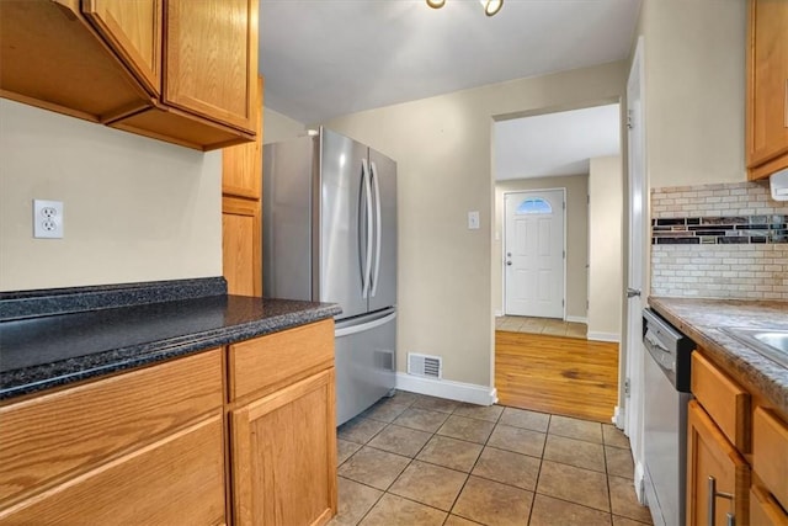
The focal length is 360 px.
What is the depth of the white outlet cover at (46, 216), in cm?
109.8
